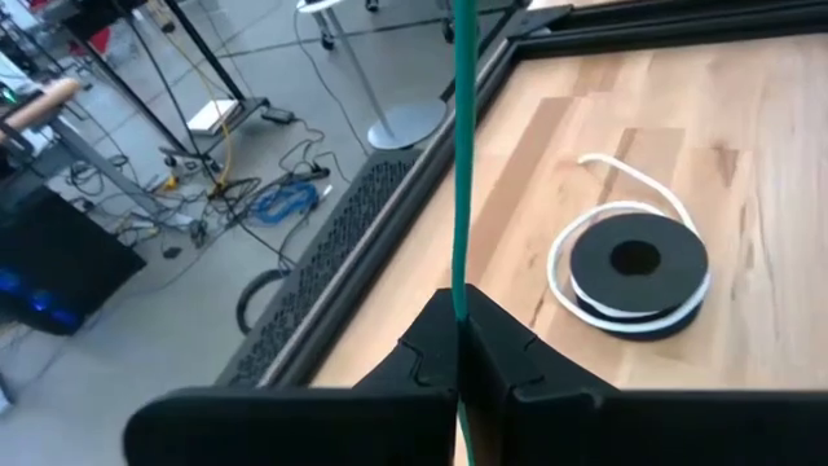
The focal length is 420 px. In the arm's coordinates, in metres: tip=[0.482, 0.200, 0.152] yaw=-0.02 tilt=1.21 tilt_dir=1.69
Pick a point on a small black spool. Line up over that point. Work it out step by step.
Small black spool: pixel (639, 254)
Spot straight below the gripper: below the picture
Gap right in the picture ≈ 0.080 m
Gap up in the picture ≈ 0.100 m
Picture right, in the arm's axes = (cos(yaw), sin(yaw)) = (cos(-0.02), sin(-0.02)) = (1.000, -0.020)
Picture up, in the arm's axes = (-sin(yaw), cos(yaw)) = (0.020, 1.000)
Move = gap right × picture right + gap up × picture up = 0.080 × (1.000, -0.020) + 0.100 × (0.020, 1.000) = (0.082, 0.098) m
New position = tip + move = (0.482, 0.200) + (0.082, 0.098) = (0.564, 0.298) m
Distance to move = √(0.082² + 0.098²) = 0.128 m
Lined up before moving (within 0.02 m)? 0.128 ≥ 0.02, so no
